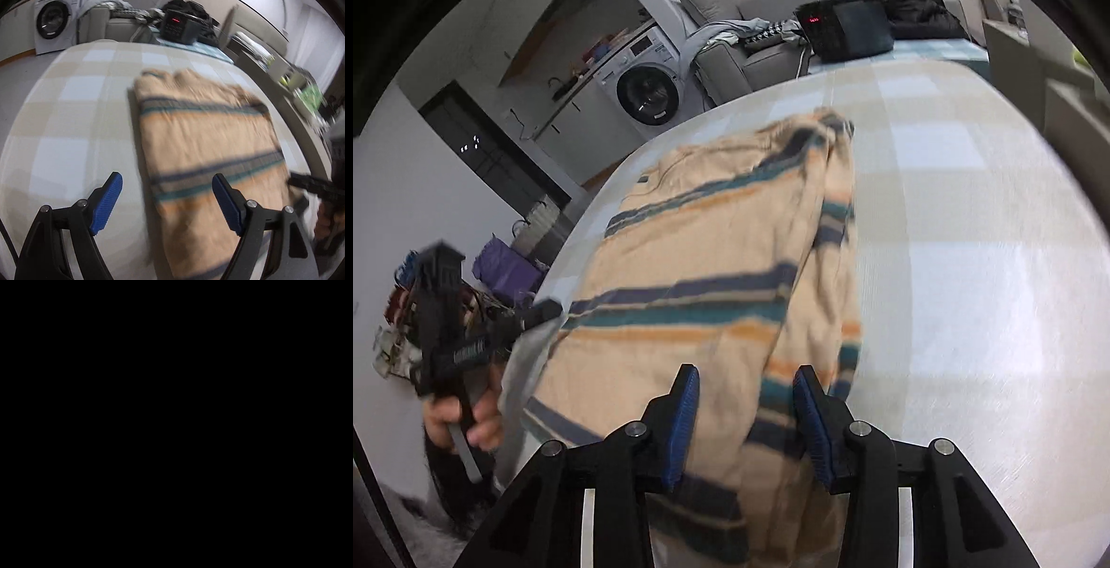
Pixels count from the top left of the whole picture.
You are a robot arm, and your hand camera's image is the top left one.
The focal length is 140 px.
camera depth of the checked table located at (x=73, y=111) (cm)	17.5
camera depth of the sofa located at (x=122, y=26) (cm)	105.4
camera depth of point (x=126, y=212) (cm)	12.8
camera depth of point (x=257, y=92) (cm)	44.7
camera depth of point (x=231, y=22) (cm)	168.7
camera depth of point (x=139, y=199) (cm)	14.1
